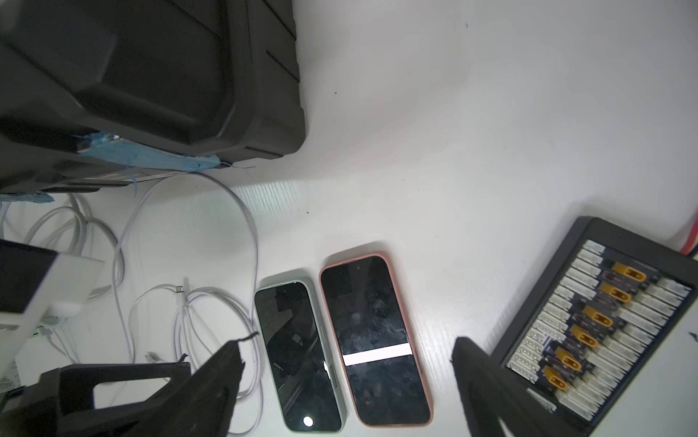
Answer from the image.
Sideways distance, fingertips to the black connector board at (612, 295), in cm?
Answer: right: 17.7
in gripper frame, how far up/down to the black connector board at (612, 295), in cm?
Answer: down: 2.9
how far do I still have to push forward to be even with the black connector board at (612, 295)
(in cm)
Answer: 6.3
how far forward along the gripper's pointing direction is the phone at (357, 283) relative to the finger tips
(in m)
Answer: 0.119
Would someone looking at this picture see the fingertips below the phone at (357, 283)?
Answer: yes
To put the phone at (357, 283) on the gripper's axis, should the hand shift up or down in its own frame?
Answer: down
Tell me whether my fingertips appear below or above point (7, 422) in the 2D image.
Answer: above
